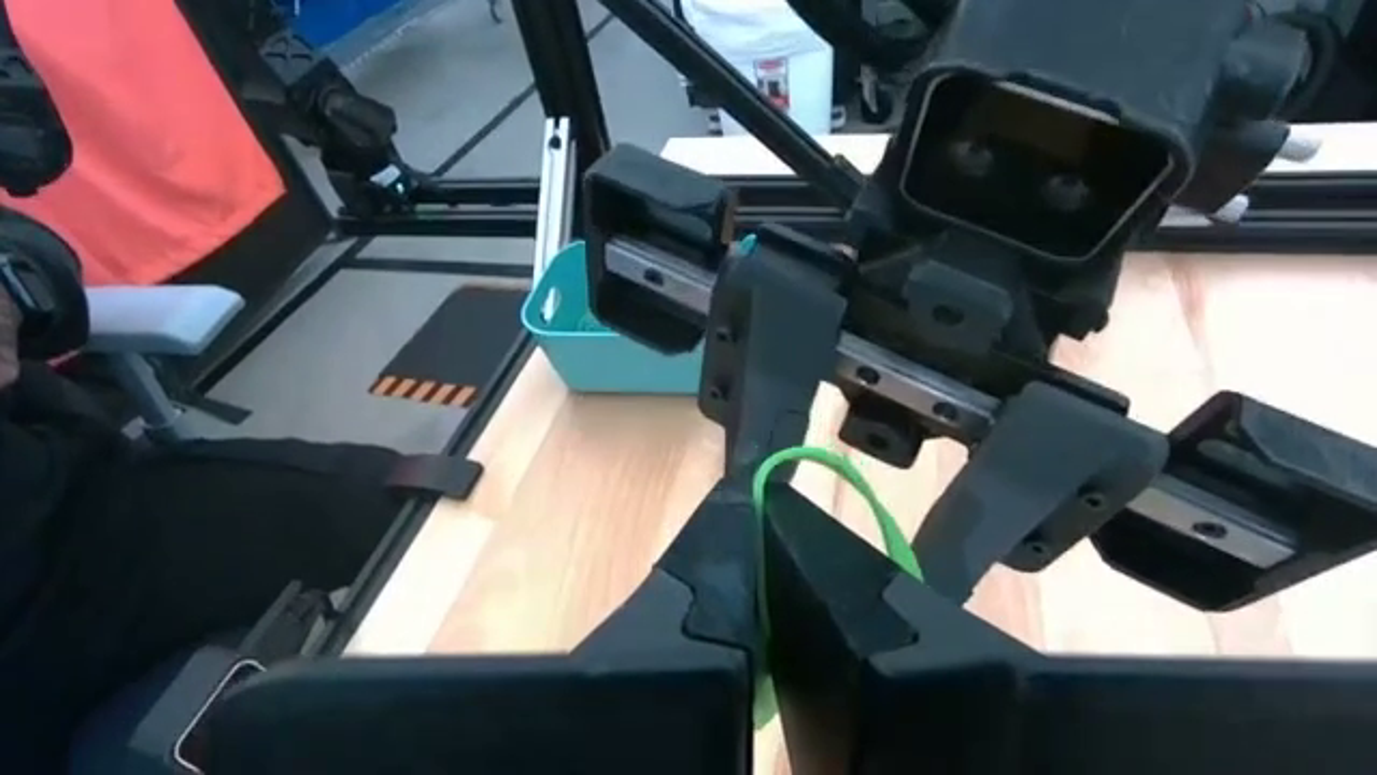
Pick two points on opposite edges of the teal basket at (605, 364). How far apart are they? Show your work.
Physical span ≈ 11.4 cm
Opposite edges: (536, 282), (665, 392)
Span in the image = √((665 − 536)² + (392 − 282)²) = 170 px
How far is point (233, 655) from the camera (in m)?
0.297
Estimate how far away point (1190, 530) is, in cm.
15.4
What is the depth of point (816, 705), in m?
0.074
